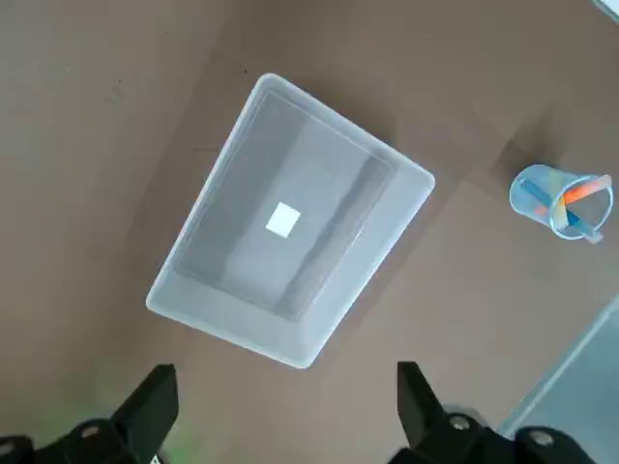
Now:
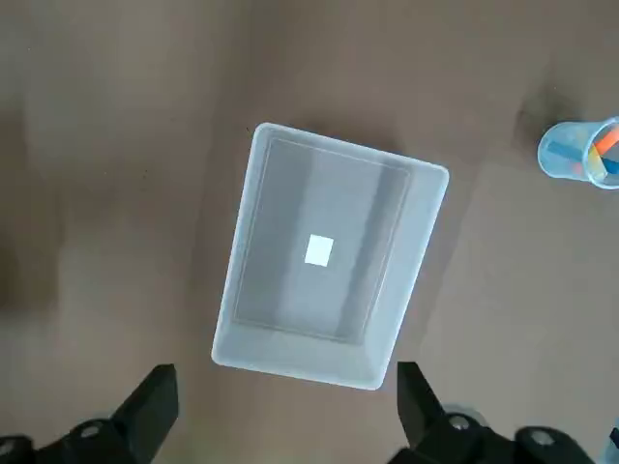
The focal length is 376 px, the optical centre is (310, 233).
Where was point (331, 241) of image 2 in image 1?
[298, 214]
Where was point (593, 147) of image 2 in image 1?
[562, 196]
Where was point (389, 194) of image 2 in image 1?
[367, 185]
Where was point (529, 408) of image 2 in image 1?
hidden
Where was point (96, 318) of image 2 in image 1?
[18, 228]
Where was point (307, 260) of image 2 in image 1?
[268, 226]
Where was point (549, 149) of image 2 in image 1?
[522, 186]
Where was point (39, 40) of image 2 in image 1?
out of view
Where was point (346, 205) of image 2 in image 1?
[323, 183]
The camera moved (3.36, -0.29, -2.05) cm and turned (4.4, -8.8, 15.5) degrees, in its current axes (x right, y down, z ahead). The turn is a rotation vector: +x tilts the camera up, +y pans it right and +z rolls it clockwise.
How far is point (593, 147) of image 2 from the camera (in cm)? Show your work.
Match in image 1: (562, 196)
Lens distortion: small
With the camera's turn undone = (562, 196) rotated by (-4.4, 8.8, -15.5) degrees = (633, 140)
Shift in x = 633 - 593 = 40 px
Pixels from centre = 633 - 310 = 323 px
Depth = (focal length · move right - pixels from centre · move ahead) / shift = (376 · 3.36 - 323 · (-2.05)) / 40 = (1263.36 - (-662.15)) / 40 = 1925.51 / 40 = 48.1 cm
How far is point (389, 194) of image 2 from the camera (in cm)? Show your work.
Match in image 1: (367, 185)
Lens distortion: small
With the camera's turn undone = (367, 185) rotated by (-4.4, 8.8, -15.5) degrees = (415, 191)
Shift in x = 415 - 389 = 26 px
Pixels from centre = 415 - 310 = 105 px
Depth = (focal length · move right - pixels from centre · move ahead) / shift = (376 · 3.36 - 105 · (-2.05)) / 26 = (1263.36 - (-215.25)) / 26 = 1478.61 / 26 = 56.9 cm
